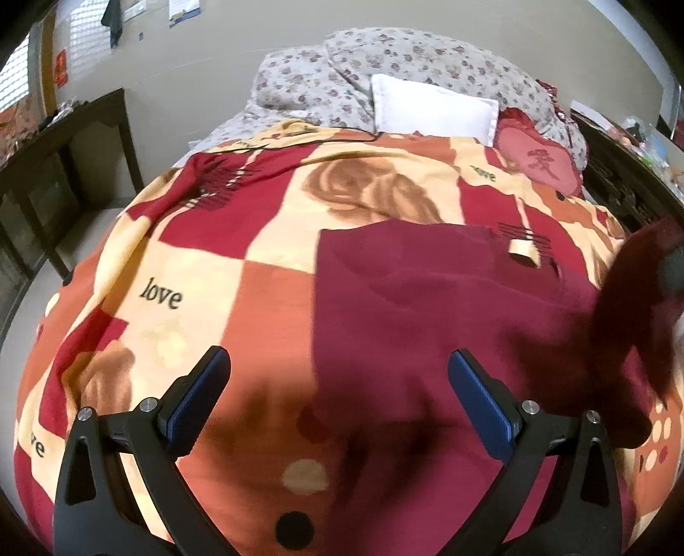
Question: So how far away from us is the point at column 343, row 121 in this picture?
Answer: approximately 68.9 cm

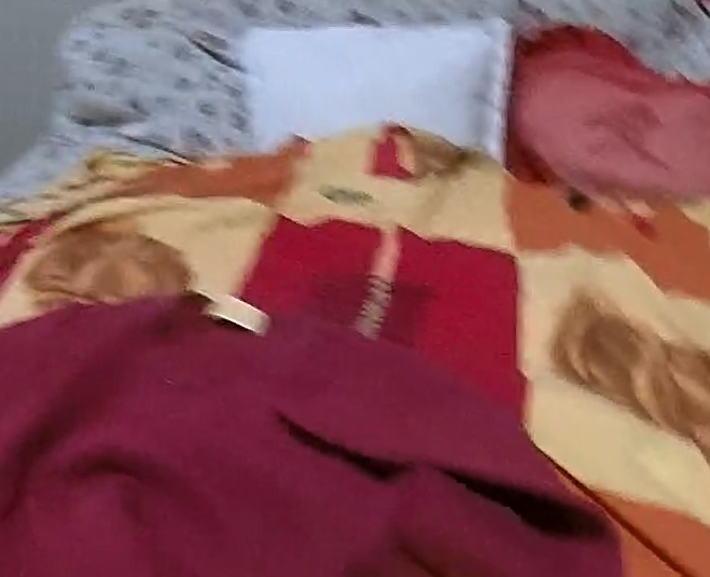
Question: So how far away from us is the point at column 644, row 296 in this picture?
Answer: approximately 57.9 cm

